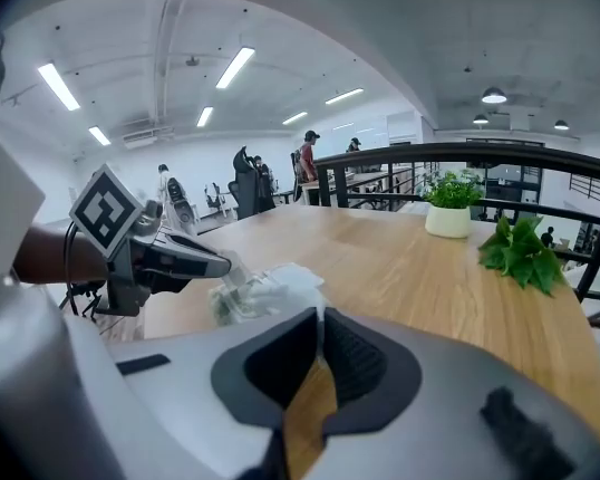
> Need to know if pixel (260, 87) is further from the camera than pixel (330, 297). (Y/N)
Y
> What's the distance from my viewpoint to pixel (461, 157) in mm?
429 millimeters
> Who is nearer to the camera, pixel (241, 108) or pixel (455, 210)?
pixel (455, 210)
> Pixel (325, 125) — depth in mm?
4670 millimeters
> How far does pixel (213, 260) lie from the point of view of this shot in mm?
206 millimeters
